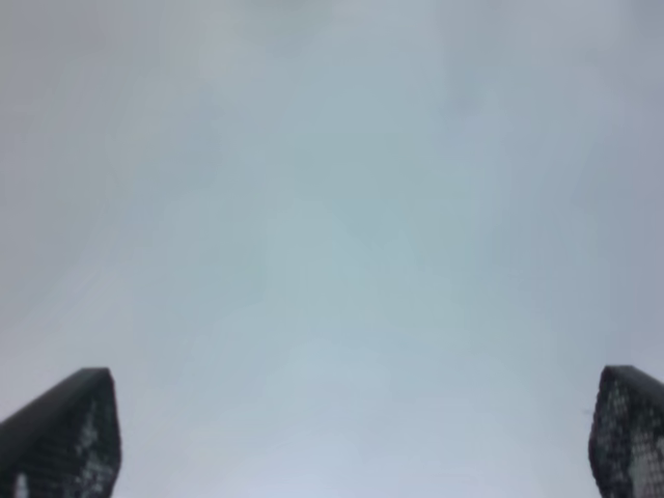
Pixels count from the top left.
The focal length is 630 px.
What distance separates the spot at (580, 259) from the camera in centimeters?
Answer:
about 20.2 centimeters
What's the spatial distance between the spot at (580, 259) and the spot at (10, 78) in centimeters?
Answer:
about 18.6 centimeters
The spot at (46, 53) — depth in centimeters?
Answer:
about 19.3 centimeters
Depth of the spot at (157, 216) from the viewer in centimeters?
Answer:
about 20.3 centimeters
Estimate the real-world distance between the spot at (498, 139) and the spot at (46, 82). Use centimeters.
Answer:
about 13.9 centimeters
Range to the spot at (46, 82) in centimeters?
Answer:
about 19.5 centimeters
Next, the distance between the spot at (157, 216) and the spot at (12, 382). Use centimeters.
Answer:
about 7.8 centimeters
